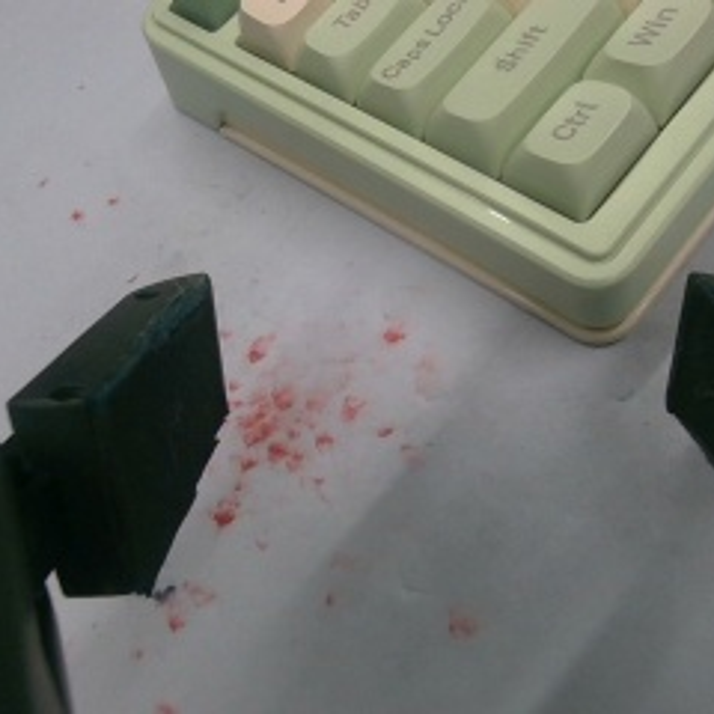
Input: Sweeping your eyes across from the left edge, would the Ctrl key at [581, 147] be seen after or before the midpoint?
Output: after
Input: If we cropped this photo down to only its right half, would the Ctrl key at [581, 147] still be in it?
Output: yes
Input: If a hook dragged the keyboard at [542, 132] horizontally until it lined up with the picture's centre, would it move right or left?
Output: left
